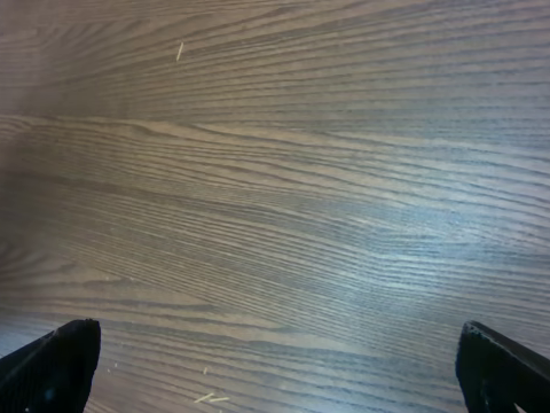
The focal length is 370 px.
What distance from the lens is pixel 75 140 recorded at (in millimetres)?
434

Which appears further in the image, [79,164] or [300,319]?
[79,164]

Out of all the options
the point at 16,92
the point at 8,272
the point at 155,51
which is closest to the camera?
the point at 155,51

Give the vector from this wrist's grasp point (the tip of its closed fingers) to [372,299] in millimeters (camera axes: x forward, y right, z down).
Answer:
(184, 74, 36)

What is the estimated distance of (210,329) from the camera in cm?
32.6

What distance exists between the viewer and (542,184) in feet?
0.816

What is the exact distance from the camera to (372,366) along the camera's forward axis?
0.271 metres

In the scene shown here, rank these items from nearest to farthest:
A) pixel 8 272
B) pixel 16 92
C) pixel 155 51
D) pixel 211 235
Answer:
1. pixel 211 235
2. pixel 155 51
3. pixel 8 272
4. pixel 16 92

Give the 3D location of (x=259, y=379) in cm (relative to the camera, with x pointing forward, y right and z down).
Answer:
(30.2, -1.3, 14.0)

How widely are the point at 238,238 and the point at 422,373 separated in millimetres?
177

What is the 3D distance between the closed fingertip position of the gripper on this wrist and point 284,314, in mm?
215

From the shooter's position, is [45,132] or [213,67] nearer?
[213,67]

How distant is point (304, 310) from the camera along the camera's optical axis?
0.976 ft

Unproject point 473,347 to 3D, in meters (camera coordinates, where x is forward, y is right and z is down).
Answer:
(0.087, 0.047, 0.033)

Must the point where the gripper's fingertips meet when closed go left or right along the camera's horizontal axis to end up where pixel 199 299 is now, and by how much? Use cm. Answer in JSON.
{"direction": "left", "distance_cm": 6.7}

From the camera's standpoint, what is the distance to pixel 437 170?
27.6cm

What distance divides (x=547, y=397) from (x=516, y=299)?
214 mm

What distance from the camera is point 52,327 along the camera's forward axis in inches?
15.73

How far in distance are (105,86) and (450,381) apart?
0.444 m

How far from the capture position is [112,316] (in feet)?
1.213

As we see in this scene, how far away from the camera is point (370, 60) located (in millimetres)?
310

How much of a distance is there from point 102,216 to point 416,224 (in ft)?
1.033

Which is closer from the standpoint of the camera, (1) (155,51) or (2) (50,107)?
(1) (155,51)

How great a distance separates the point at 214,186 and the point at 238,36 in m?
0.153

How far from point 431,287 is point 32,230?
0.435 metres

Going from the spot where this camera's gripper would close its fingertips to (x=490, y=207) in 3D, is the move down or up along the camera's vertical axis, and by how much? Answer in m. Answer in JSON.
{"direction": "up", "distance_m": 0.034}

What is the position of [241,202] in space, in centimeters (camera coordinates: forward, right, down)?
(33.5, -3.0, -0.4)
